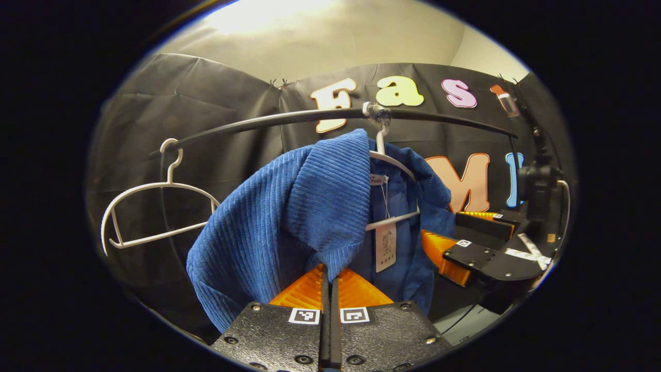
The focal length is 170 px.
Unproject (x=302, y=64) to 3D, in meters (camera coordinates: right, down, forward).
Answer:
(-0.224, -1.087, 0.926)

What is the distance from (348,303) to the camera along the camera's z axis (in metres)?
0.074

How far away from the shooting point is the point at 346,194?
11.2cm

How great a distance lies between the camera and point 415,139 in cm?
59.5

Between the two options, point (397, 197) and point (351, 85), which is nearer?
point (397, 197)

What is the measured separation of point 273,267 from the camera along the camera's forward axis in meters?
0.097

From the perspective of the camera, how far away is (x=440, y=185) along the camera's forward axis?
0.216 metres

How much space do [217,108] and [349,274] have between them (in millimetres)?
800

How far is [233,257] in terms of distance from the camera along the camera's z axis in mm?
96

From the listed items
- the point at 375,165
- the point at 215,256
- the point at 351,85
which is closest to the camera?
the point at 215,256

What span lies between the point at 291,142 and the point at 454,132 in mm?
836

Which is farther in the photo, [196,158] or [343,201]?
[196,158]

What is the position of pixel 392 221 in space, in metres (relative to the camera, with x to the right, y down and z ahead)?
(0.077, 0.048, 0.196)

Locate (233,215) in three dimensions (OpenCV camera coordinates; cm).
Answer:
(-6.6, 2.1, 9.7)

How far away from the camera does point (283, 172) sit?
0.364 feet

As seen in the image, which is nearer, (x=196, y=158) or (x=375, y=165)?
(x=375, y=165)

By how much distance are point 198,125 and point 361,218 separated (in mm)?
686

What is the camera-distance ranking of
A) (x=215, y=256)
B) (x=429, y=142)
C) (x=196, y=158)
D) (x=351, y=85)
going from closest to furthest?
(x=215, y=256)
(x=196, y=158)
(x=429, y=142)
(x=351, y=85)

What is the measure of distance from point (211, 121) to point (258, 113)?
31.9 centimetres

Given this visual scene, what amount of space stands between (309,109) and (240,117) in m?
0.388

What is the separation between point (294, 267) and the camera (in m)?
0.118

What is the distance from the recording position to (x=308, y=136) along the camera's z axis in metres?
0.846

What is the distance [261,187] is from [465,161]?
28.46 inches
